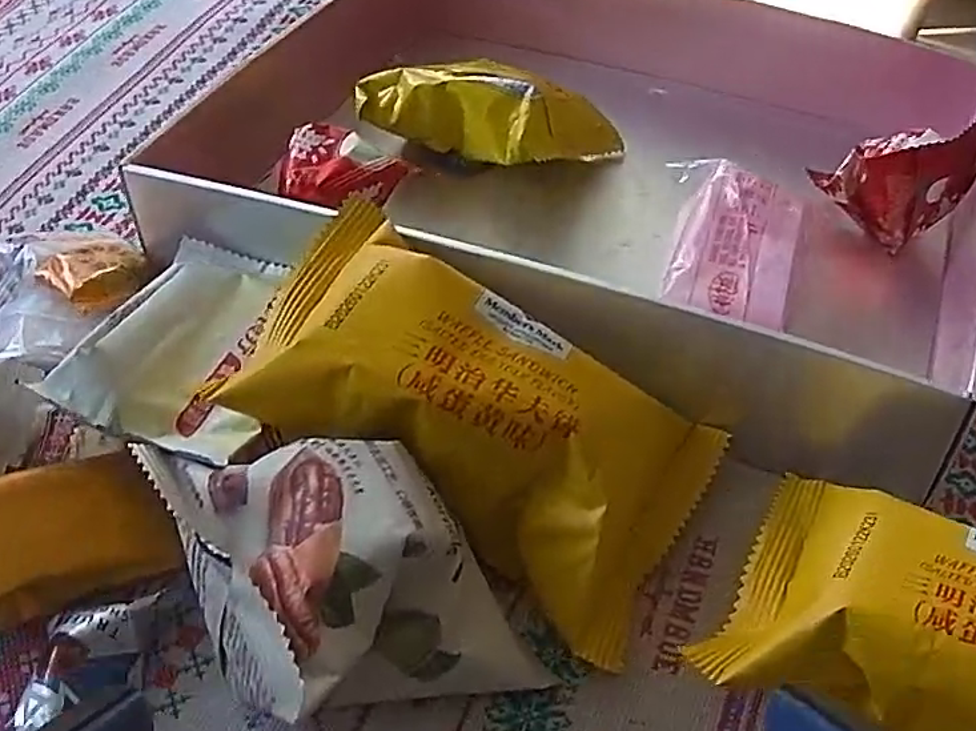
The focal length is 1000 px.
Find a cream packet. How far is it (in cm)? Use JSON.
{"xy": [336, 578], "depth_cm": 18.5}
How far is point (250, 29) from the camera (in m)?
0.441
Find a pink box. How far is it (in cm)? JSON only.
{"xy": [868, 385], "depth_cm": 21.9}
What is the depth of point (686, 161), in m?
0.349
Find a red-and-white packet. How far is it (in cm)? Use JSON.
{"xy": [906, 181], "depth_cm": 28.0}
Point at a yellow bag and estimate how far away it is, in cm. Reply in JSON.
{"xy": [943, 631], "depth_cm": 17.2}
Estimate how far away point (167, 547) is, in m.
0.231
